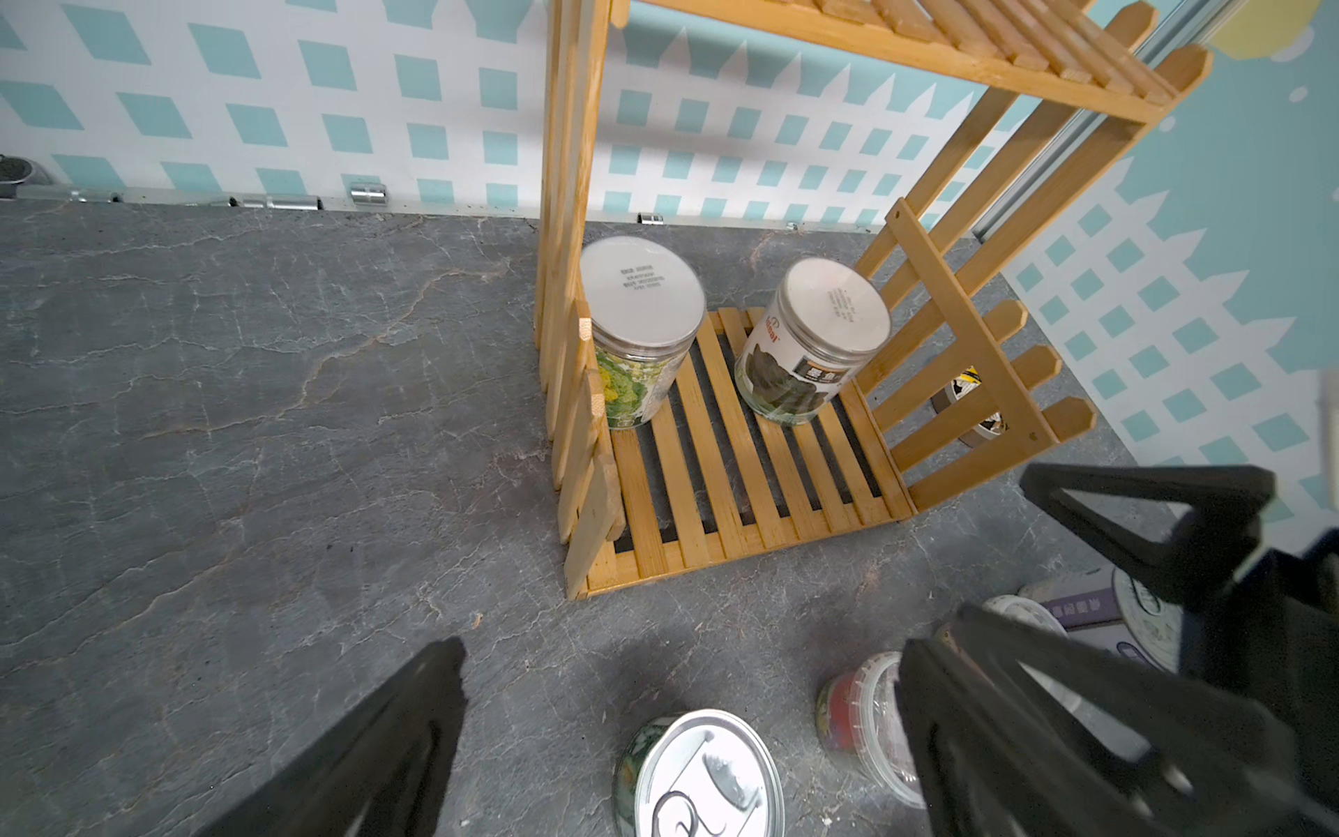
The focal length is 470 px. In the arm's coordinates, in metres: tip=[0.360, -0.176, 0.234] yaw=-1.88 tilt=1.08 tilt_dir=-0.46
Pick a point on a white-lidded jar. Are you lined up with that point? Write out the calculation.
White-lidded jar: pixel (644, 289)
Going straight down, the gripper lands at: (573, 717)
Offset right in the image ≈ 0.007 m
Offset up in the image ≈ 0.205 m
Image right, in the arm's axes = (cos(yaw), sin(yaw)) = (cos(-1.88), sin(-1.88)) = (-0.304, -0.953)
Image up, in the arm's axes = (-sin(yaw), cos(yaw)) = (0.953, -0.304)
Move = offset right · image right + offset up · image up = 0.007 · (-0.304, -0.953) + 0.205 · (0.953, -0.304) = (0.193, -0.069) m
Goal = tip + move = (0.360, -0.176) + (0.193, -0.069) = (0.553, -0.245) m
Distance to move = √(0.193² + (-0.069)²) = 0.205 m
Lined up (within 0.02 m)? 0.205 ≥ 0.02, so no
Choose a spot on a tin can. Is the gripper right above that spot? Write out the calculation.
Tin can: pixel (694, 774)
Going straight down, the gripper lands at: (573, 717)
Offset right in the image ≈ 0.056 m
Offset up in the image ≈ -0.024 m
Image right, in the arm's axes = (cos(yaw), sin(yaw)) = (cos(-1.88), sin(-1.88)) = (-0.304, -0.953)
Image up, in the arm's axes = (-sin(yaw), cos(yaw)) = (0.953, -0.304)
Move = offset right · image right + offset up · image up = 0.056 · (-0.304, -0.953) + (-0.024) · (0.953, -0.304) = (-0.040, -0.046) m
Goal = tip + move = (0.360, -0.176) + (-0.040, -0.046) = (0.320, -0.222) m
Distance to move = √((-0.040)² + (-0.046)²) = 0.061 m
Lined up (within 0.02 m)? 0.061 ≥ 0.02, so no
